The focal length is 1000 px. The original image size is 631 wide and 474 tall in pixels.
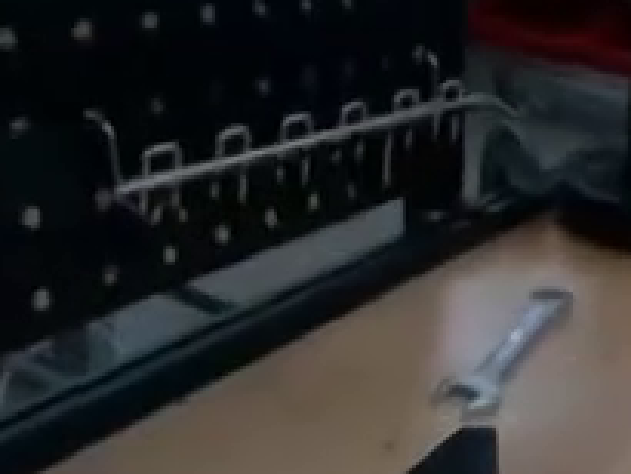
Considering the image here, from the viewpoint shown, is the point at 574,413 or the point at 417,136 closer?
the point at 574,413

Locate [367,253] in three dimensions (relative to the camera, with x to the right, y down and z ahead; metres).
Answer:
(0.031, 0.010, 0.575)

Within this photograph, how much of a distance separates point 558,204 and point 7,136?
1.375 ft

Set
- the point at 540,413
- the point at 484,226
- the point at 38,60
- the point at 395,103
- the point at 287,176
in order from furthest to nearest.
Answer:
the point at 484,226
the point at 395,103
the point at 287,176
the point at 540,413
the point at 38,60

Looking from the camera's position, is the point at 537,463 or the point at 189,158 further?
the point at 189,158

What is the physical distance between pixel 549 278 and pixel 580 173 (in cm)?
14.3

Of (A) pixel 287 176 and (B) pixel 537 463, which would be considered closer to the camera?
(B) pixel 537 463

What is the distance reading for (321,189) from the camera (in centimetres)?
53.4

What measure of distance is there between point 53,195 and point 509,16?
3525mm

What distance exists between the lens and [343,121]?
530 mm

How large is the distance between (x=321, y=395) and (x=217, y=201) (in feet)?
0.327

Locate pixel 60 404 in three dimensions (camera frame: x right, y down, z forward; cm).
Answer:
(-9.6, 6.6, 41.3)

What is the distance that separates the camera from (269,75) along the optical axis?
1.590 ft

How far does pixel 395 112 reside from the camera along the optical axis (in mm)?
568

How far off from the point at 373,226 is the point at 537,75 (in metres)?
3.303

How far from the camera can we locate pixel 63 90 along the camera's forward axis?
0.392 meters

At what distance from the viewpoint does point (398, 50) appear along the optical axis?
1.845 feet

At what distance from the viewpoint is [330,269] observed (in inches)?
21.80

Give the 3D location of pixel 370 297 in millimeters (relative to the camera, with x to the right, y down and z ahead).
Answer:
(32, 33, 558)

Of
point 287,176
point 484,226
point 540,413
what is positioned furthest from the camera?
point 484,226

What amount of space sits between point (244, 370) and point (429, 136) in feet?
0.659

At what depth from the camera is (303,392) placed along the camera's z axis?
1.516 feet

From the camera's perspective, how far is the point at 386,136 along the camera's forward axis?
1.860 feet
